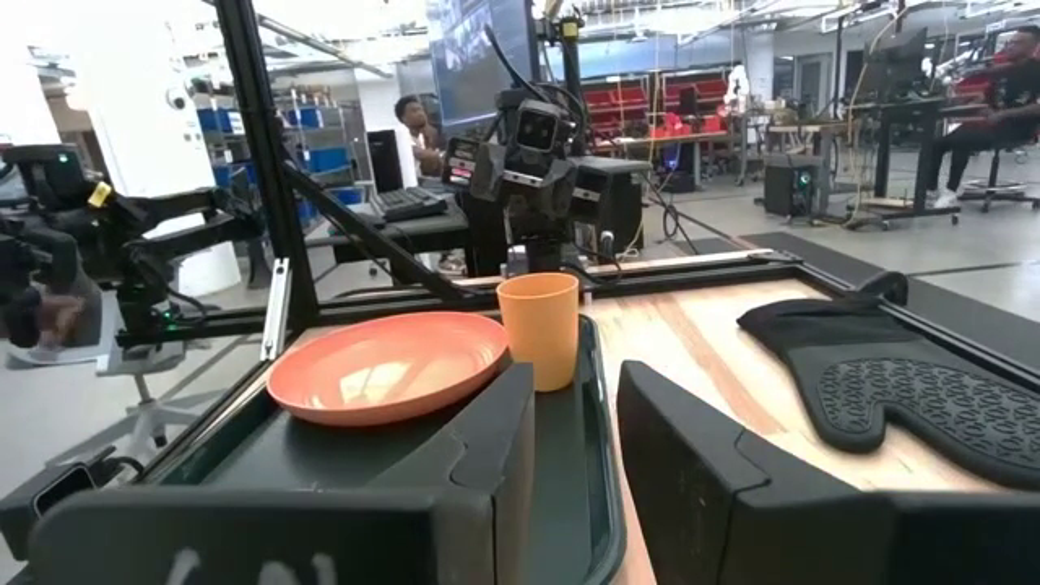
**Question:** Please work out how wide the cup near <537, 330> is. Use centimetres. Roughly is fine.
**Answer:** 7 cm

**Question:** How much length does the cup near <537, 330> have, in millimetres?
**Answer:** 119 mm

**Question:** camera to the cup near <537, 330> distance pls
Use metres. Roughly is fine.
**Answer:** 0.49 m

